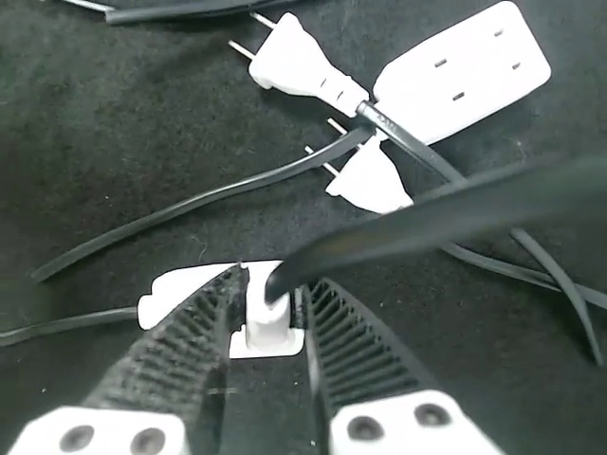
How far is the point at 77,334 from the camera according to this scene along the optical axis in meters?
0.158

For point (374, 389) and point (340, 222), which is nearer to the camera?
point (374, 389)

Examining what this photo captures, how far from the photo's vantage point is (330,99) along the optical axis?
137 mm

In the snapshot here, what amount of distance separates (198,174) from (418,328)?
0.315 ft

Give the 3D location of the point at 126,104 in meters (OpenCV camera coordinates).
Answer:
(-0.062, -0.042, 0.156)

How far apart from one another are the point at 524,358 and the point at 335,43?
0.130 meters

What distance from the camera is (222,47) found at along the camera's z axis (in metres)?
0.154

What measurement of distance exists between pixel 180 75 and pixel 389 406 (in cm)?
12.9

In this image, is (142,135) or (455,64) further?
(142,135)

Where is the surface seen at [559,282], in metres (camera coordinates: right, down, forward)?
(0.090, 0.021, 0.149)

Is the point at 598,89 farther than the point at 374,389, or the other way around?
the point at 598,89

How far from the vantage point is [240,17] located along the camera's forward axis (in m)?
0.154

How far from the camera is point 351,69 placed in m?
0.153

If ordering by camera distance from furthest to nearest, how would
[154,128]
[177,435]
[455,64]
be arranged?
[154,128], [455,64], [177,435]

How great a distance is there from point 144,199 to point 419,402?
117 mm

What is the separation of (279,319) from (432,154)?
2.75 inches

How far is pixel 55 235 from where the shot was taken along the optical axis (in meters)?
0.158

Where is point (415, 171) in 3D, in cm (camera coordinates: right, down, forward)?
(4.2, -1.8, 15.3)

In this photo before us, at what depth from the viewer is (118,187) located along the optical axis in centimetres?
15.7

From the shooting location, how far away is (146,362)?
0.295 ft

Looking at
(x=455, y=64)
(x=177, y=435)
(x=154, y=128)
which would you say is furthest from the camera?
(x=154, y=128)

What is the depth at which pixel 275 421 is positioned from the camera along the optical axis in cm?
15.6
